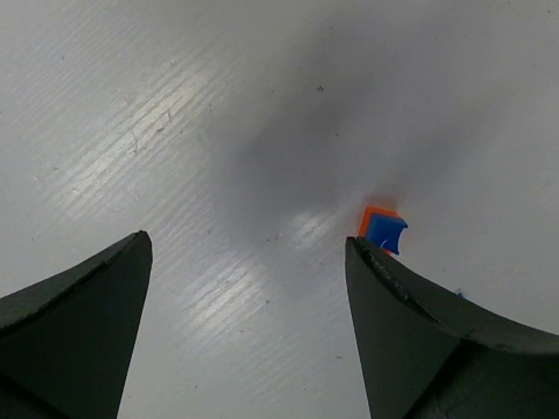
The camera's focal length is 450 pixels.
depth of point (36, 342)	7.7cm.
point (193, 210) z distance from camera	22.4cm.
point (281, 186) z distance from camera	22.2cm.
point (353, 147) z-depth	21.8cm.
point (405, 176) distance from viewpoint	22.3cm.
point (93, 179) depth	21.8cm.
